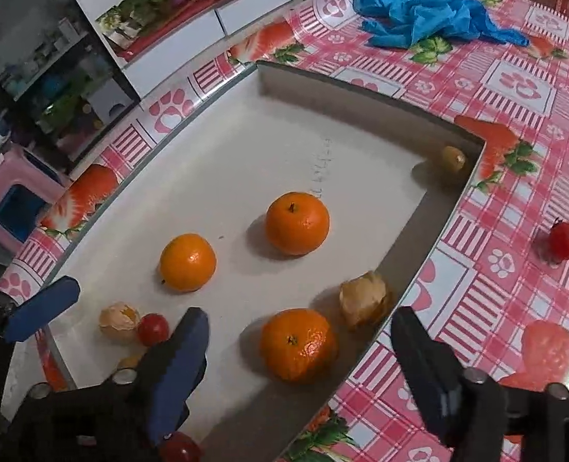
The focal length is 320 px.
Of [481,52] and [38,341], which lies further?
[481,52]

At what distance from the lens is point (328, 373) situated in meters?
0.158

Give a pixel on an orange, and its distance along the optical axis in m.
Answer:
(297,344), 0.140 m

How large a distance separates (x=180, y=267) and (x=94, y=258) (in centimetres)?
11.1

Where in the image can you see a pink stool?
[16, 205]

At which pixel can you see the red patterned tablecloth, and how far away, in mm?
(538, 96), 213 mm

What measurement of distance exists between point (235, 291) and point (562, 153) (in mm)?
281

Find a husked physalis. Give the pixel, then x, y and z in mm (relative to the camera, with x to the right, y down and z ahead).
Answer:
(364, 298), at (40, 34, 151)

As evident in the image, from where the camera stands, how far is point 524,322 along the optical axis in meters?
0.141

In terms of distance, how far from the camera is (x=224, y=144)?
26.2cm

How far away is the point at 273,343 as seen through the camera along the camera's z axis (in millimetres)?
143

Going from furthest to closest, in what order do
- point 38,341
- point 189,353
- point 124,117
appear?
point 124,117 → point 38,341 → point 189,353

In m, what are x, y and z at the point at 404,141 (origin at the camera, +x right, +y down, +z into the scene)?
(0.088, -0.066, 0.214)

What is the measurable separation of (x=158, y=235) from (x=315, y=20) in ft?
0.989

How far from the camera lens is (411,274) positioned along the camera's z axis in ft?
0.563

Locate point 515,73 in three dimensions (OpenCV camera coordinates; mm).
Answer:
(240, -167, 234)

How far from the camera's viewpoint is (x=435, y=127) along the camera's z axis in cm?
18.8

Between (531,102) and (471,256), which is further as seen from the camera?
(531,102)

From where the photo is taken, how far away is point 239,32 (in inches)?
56.92

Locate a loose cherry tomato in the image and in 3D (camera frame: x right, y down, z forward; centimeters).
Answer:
(563, 242), at (17.3, 0.7, 14.1)

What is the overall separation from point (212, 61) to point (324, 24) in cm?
15.2

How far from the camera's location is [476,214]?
18.1cm
